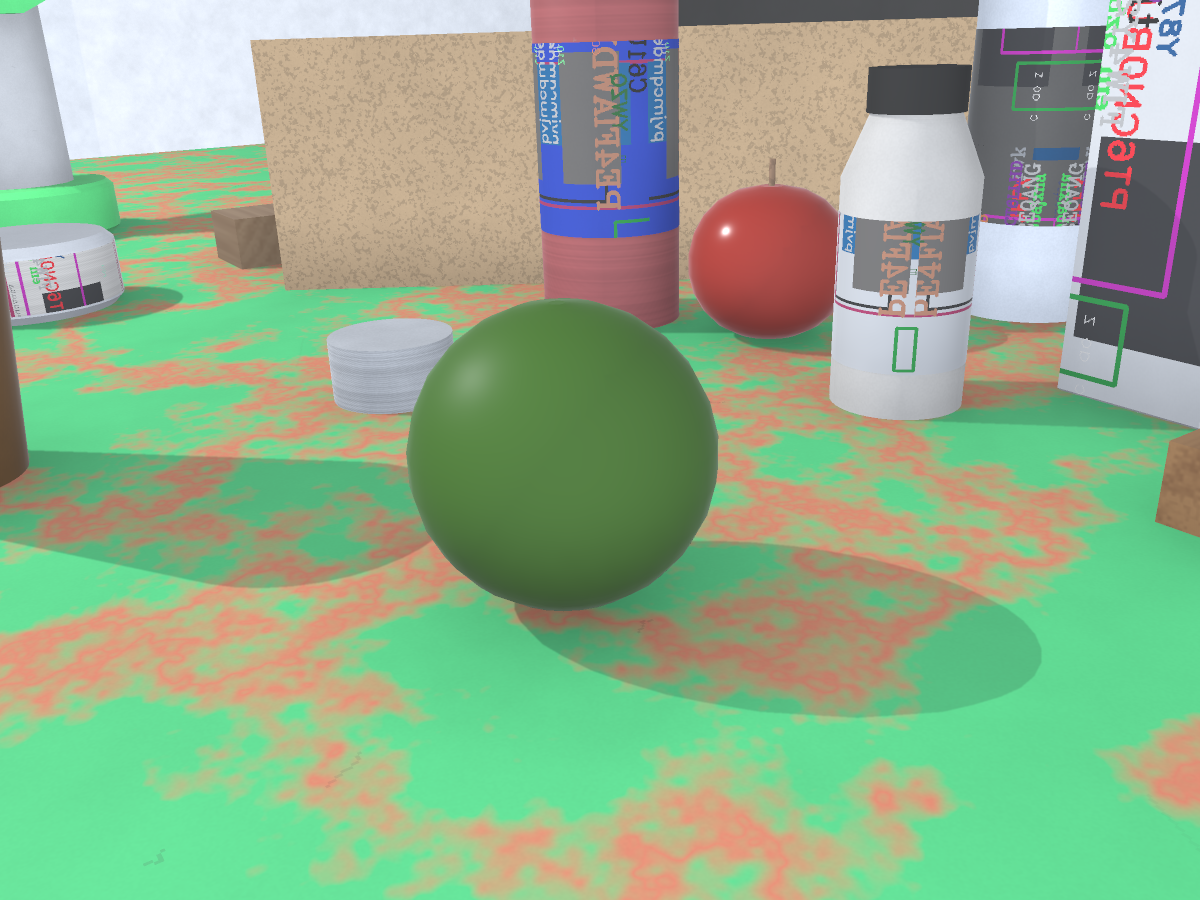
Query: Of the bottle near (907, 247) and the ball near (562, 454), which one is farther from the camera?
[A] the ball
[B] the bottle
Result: [B] the bottle
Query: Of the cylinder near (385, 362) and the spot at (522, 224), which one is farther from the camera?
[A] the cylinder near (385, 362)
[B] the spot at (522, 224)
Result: [B] the spot at (522, 224)
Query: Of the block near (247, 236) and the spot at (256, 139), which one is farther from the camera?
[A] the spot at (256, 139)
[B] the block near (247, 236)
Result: [A] the spot at (256, 139)
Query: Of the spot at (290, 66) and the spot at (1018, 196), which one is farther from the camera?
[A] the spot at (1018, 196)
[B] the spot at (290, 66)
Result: [B] the spot at (290, 66)
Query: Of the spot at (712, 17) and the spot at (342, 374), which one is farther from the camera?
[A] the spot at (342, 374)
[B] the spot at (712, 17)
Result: [B] the spot at (712, 17)
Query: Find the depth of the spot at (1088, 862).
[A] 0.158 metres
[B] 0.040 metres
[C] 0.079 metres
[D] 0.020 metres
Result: [A] 0.158 metres
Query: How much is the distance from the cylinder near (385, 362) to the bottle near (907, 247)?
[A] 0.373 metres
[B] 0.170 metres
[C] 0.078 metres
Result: [B] 0.170 metres
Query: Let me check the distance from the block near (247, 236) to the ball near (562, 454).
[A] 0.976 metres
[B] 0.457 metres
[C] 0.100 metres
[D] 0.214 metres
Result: [B] 0.457 metres
